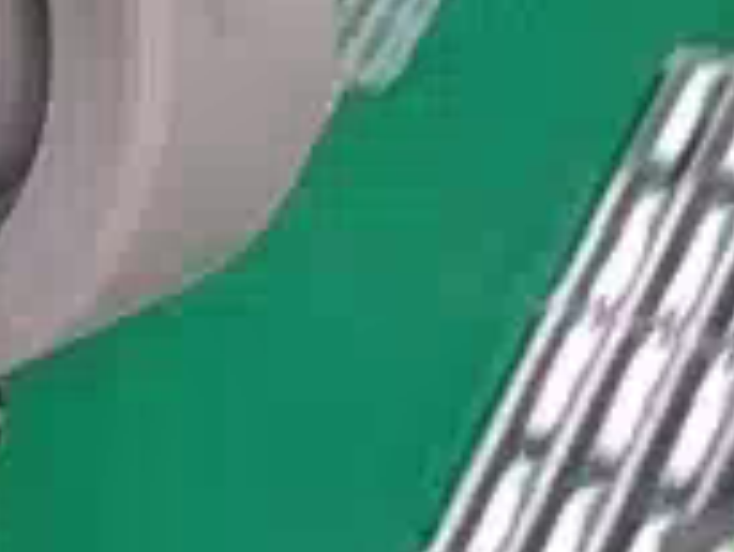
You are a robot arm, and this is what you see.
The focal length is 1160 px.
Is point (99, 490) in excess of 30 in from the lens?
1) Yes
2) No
2)
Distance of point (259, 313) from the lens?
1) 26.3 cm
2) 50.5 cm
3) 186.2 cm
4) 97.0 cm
2)
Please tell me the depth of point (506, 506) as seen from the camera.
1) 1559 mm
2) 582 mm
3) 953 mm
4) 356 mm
2)
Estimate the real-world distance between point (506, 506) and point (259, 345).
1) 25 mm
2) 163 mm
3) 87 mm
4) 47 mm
2)
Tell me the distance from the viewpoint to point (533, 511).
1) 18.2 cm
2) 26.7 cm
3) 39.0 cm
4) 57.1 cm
4)
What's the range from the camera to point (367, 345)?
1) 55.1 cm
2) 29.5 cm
1)
